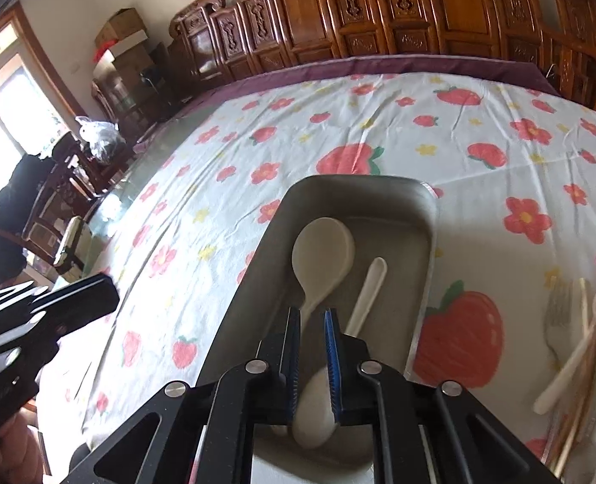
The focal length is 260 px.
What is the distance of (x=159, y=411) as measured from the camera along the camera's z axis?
0.179ft

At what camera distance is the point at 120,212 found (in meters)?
0.510

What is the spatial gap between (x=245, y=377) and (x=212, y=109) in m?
0.767

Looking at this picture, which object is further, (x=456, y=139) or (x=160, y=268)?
(x=160, y=268)

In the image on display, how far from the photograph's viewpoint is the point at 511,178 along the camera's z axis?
0.665ft

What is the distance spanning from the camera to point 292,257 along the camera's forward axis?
21.8cm

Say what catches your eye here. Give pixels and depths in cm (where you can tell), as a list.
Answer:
- metal tray (429, 221)
- big spoon (323, 249): 20.6 cm

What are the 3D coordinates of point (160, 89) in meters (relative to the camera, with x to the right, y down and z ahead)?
(-0.906, -0.996, 1.318)

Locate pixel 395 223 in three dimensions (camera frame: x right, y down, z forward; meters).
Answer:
(0.086, -0.017, 0.220)

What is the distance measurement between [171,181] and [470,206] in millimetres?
491

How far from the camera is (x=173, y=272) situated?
0.299 m

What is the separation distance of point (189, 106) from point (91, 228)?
1076mm

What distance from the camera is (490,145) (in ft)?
0.781

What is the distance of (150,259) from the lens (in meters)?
0.336

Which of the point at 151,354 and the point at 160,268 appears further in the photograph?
the point at 160,268

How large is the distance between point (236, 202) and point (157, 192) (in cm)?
24.5

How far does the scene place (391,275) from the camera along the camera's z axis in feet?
0.647

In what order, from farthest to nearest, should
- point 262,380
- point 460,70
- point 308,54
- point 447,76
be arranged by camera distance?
point 308,54, point 460,70, point 447,76, point 262,380
